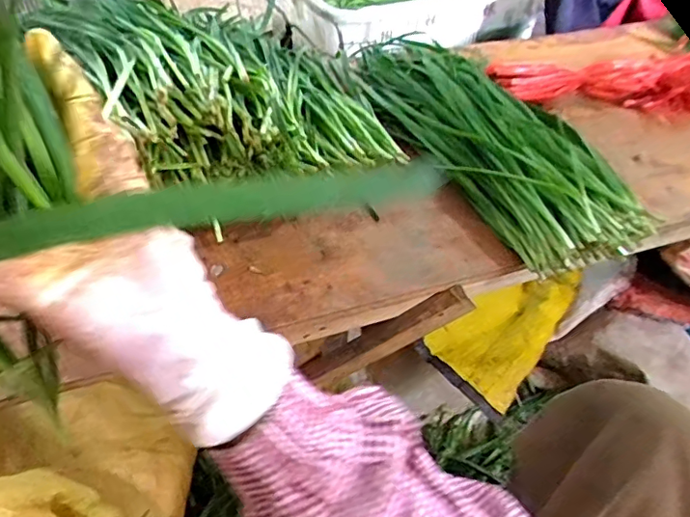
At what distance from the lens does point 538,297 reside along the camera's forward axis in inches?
34.90

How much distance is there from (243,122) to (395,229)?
0.192 meters

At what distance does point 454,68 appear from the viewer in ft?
2.341

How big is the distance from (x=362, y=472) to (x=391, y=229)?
1.197ft

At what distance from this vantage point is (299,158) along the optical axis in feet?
1.812

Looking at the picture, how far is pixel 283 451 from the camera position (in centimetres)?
23.7

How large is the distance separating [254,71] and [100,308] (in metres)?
0.383

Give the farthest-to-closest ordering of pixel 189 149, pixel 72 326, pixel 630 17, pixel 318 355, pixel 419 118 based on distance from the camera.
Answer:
pixel 630 17, pixel 419 118, pixel 318 355, pixel 189 149, pixel 72 326

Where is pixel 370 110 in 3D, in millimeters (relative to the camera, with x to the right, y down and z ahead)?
(30, -177, 657)

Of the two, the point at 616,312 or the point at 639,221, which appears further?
the point at 616,312

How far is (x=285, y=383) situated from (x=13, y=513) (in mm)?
310

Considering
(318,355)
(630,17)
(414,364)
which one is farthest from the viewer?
(630,17)

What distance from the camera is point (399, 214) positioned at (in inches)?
23.67

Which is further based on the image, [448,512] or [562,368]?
[562,368]

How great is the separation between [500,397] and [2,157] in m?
0.658

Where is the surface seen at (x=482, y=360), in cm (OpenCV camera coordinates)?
(19.4, 14.4, 77.6)

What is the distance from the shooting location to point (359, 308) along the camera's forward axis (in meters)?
0.525

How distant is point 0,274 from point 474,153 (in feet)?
1.629

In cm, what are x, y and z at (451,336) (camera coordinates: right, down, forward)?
(15.3, 11.2, 79.1)

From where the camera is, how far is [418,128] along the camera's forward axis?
0.656 metres

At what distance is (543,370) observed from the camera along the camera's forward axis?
0.936 metres

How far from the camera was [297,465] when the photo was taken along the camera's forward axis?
240mm
